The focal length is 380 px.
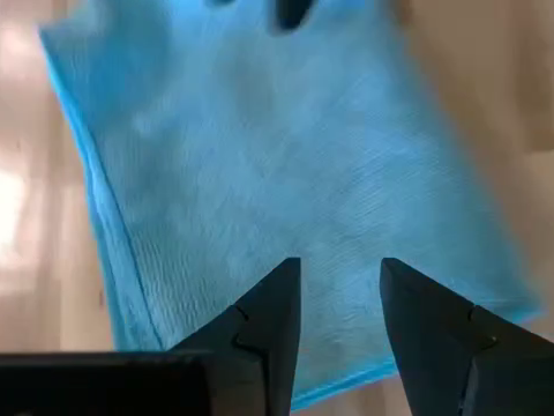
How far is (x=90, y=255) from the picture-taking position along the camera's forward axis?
178mm

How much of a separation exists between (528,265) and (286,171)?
95mm

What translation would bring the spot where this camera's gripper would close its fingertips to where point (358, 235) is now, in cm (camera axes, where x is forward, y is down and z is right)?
(3.3, -1.0, 1.1)

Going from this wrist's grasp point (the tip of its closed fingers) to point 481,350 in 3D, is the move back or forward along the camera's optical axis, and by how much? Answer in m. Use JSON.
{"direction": "back", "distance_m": 0.053}

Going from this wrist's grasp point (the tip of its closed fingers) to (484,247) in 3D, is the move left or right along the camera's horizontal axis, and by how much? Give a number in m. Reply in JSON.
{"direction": "right", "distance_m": 0.053}

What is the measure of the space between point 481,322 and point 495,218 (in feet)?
0.252

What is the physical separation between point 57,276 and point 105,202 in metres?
0.041

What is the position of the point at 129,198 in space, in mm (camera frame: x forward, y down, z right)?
(176, -4, -66)

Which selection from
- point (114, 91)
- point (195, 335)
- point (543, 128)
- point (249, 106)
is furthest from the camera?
point (114, 91)

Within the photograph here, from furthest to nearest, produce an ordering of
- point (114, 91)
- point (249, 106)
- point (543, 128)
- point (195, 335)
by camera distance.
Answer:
point (114, 91)
point (249, 106)
point (543, 128)
point (195, 335)

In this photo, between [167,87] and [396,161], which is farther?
[167,87]

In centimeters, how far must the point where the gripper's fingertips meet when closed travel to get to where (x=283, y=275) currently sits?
2.5

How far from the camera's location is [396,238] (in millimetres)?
136

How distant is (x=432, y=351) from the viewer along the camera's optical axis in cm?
7.0

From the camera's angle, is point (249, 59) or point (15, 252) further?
point (15, 252)

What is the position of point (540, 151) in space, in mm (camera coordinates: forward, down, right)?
(125, -20, 95)

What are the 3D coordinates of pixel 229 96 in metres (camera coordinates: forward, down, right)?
(0.168, -0.049, -0.021)

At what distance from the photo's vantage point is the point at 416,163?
138mm

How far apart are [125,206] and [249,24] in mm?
100

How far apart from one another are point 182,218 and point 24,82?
4.85 inches

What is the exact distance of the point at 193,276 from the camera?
0.160 meters

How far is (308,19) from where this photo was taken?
0.162 meters

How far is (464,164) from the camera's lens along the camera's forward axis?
133 millimetres

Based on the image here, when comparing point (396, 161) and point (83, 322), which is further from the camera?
point (83, 322)

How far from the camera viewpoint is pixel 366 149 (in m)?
0.145

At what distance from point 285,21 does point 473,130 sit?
0.306 feet

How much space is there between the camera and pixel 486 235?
0.416ft
